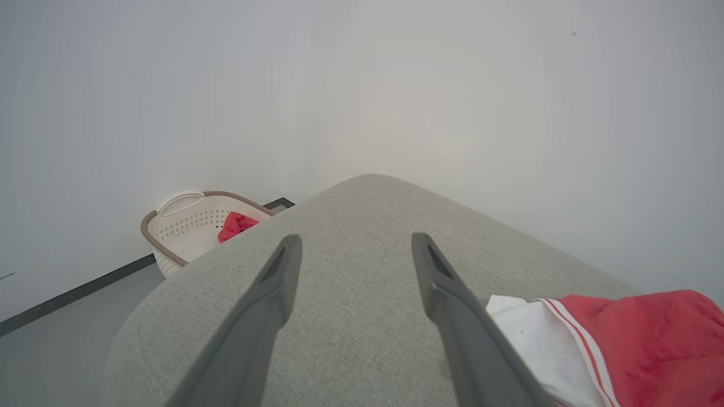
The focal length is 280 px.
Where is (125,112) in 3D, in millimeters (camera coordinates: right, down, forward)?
(-417, -142, 474)

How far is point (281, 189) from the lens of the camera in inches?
38.29

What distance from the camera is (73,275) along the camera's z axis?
1.659 feet

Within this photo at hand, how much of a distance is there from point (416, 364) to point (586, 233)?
58.3cm

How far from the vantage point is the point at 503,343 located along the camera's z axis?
0.06 meters

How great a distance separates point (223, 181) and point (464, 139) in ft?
2.02

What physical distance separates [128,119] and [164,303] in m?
0.40

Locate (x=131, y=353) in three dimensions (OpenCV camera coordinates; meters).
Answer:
(-0.193, 0.134, 0.221)

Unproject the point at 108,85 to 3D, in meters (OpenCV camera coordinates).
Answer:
(-0.415, -0.177, 0.434)

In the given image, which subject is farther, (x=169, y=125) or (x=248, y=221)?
(x=248, y=221)

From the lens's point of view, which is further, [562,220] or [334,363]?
[562,220]

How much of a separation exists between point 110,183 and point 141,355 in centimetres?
43.3

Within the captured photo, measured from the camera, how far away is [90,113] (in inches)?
16.90

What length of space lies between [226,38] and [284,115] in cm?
27.0

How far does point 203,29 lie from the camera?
1.705 ft

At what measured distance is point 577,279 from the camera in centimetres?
33.0

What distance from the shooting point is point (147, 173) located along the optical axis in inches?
21.84

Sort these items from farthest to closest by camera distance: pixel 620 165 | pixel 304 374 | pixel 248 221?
pixel 248 221, pixel 620 165, pixel 304 374

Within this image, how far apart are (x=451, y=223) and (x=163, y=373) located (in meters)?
0.35

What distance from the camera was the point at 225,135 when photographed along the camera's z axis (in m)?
0.68

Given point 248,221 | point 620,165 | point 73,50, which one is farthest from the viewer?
point 248,221

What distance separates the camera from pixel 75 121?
0.42 metres

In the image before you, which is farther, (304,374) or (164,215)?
(164,215)
